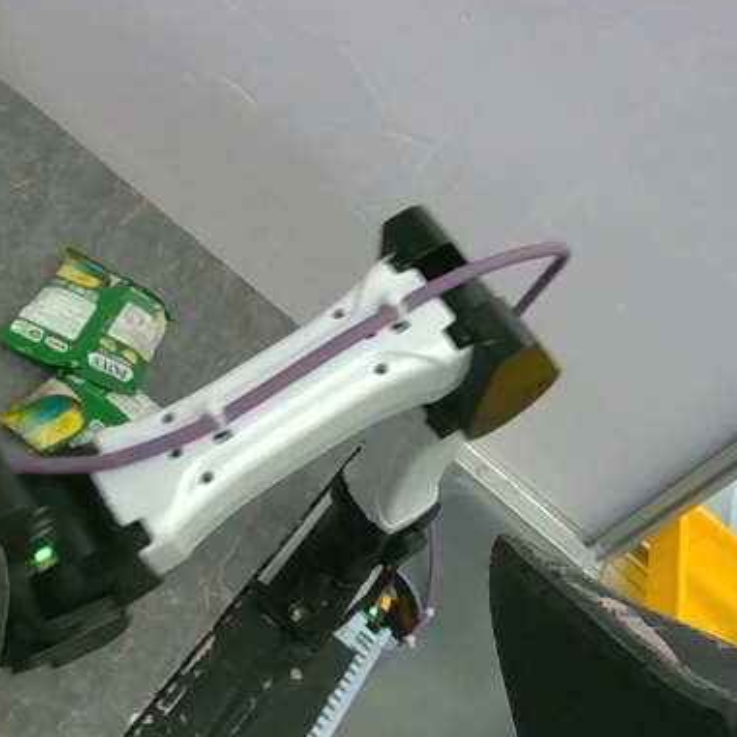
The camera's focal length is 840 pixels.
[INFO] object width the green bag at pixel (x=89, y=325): 4.8 inches.
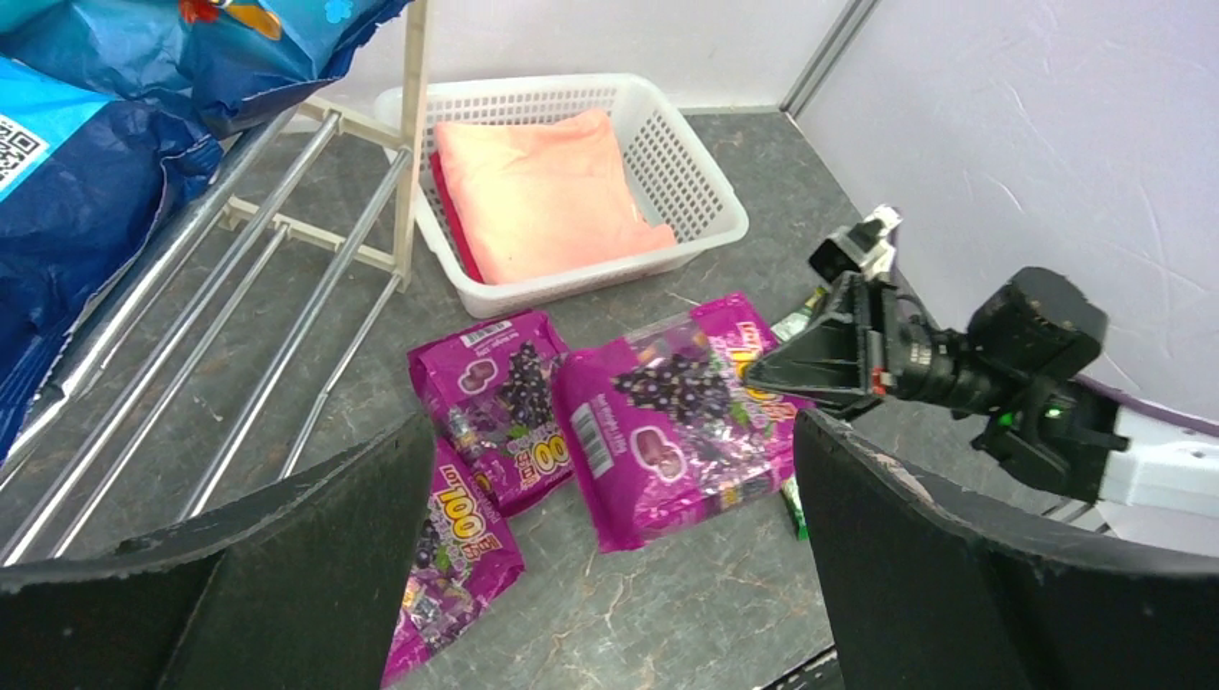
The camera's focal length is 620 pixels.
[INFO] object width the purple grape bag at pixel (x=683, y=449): 5.4 inches.
